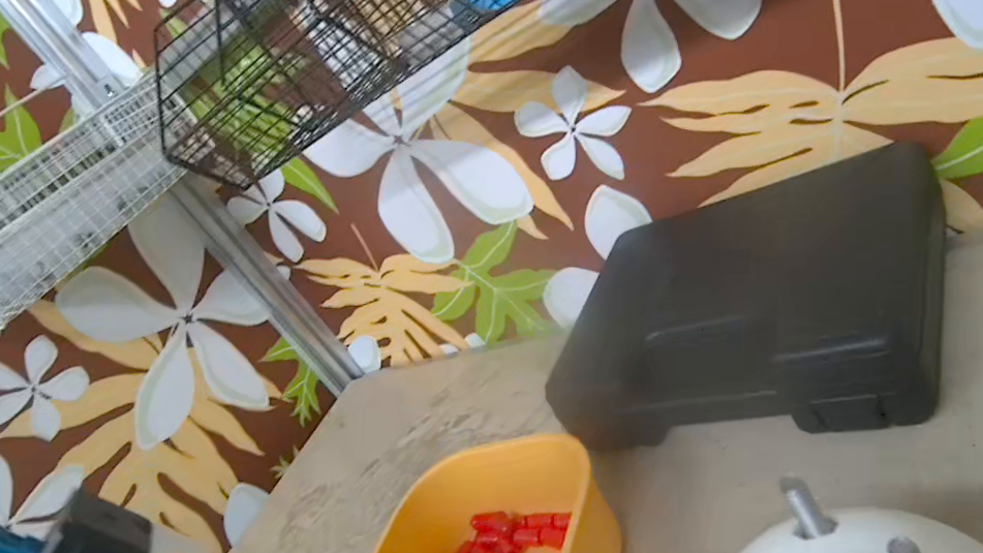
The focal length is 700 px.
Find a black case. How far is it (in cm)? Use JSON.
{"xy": [765, 305], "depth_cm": 40.9}
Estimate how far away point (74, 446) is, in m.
0.725
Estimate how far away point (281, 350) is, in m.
0.914
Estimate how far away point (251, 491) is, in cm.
85.7
